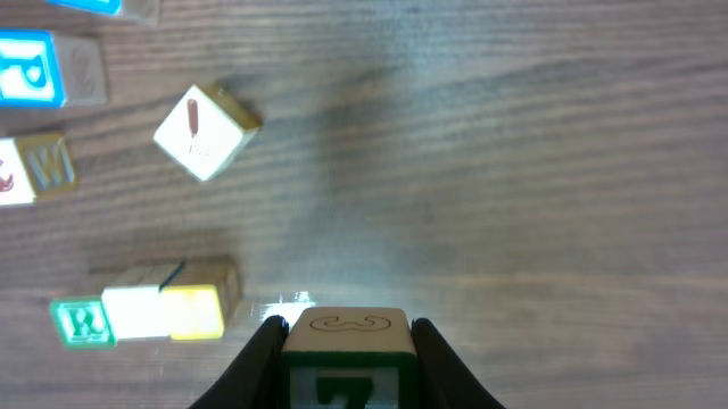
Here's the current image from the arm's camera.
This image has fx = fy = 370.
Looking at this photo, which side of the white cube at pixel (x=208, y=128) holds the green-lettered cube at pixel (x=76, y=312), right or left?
left
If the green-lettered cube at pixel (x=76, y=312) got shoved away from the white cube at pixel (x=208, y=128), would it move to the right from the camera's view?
no
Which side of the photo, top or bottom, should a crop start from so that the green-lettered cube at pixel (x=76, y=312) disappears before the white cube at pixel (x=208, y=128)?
bottom
